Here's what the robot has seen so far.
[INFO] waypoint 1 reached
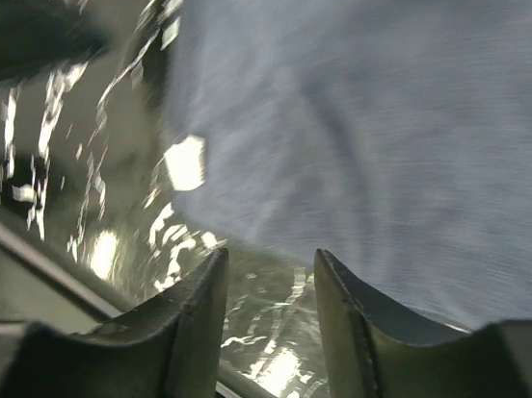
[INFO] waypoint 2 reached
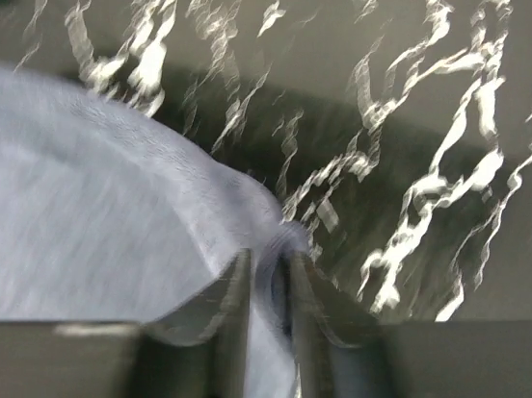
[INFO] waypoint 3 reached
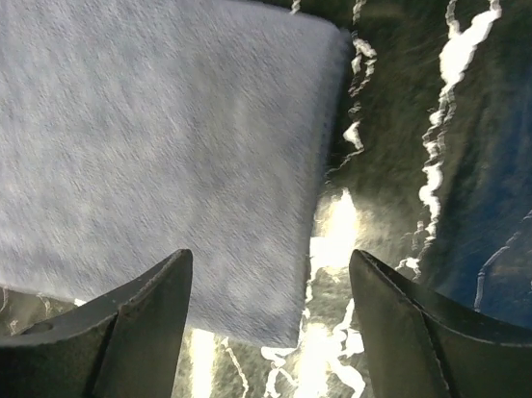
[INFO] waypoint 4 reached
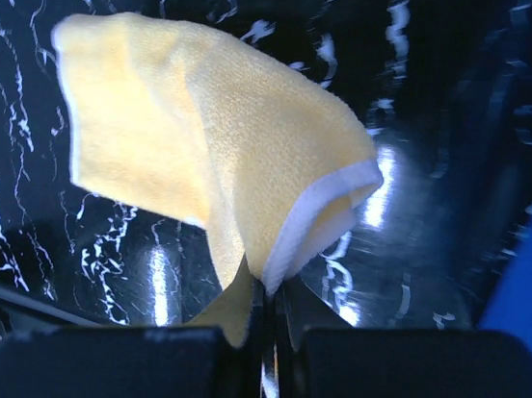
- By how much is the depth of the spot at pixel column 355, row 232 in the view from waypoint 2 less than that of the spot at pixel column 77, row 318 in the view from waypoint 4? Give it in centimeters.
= 16.5
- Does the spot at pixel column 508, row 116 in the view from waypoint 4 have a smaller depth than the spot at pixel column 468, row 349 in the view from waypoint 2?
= No
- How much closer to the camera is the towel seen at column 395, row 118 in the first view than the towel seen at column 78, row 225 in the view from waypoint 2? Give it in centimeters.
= 7.2
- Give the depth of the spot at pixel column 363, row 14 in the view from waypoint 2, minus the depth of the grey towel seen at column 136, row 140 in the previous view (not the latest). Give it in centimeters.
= 3.5
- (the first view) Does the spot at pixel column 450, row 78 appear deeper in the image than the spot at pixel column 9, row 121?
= No
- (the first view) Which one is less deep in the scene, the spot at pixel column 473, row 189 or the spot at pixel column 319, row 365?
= spot at pixel column 473, row 189
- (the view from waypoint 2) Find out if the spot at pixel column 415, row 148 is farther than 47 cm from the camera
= No
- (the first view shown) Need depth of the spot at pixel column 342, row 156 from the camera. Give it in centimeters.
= 20.2
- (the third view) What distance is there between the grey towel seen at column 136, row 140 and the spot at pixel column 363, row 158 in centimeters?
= 11.3
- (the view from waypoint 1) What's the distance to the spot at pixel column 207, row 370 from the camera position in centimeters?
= 10.2
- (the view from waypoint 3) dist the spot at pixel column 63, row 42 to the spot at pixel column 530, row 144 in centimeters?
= 21.5
